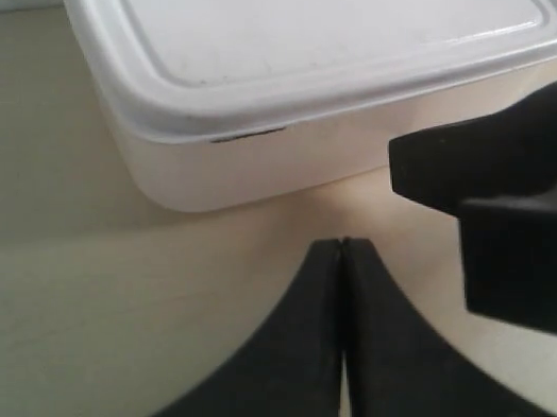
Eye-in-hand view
**Question:** Work out how the tool tip must move in its own frame to touch the box at (306, 46).
**Answer:** 1.1cm left, 4.0cm up, 7.2cm forward.

